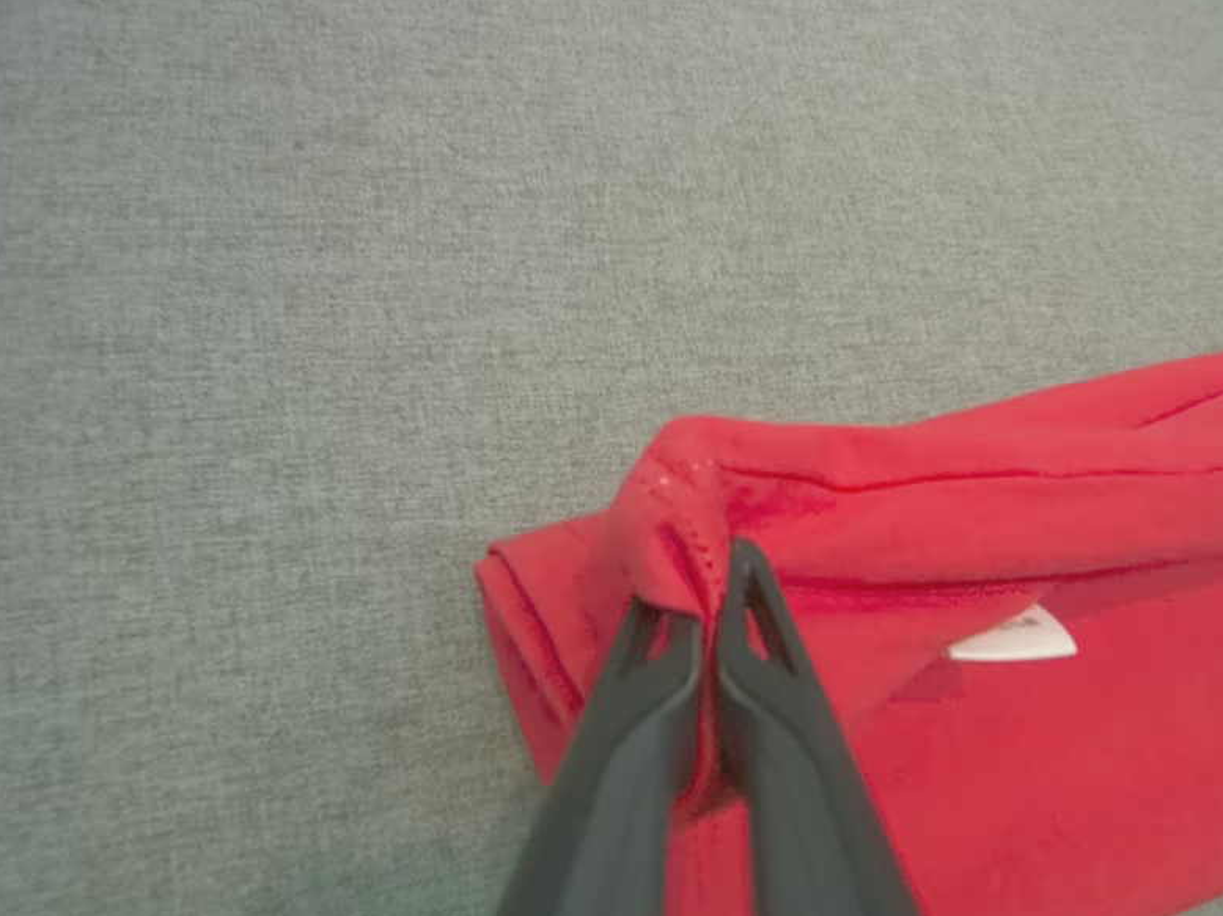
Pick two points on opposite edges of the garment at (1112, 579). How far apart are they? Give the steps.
Real size ≈ 12.6 cm
Endpoints: (1064, 387), (1195, 902)
Size in pixels = √((1195 - 1064)² + (902 - 387)²) = 531 px
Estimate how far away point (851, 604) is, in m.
0.149
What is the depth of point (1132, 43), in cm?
26.0
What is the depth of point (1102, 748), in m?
0.176
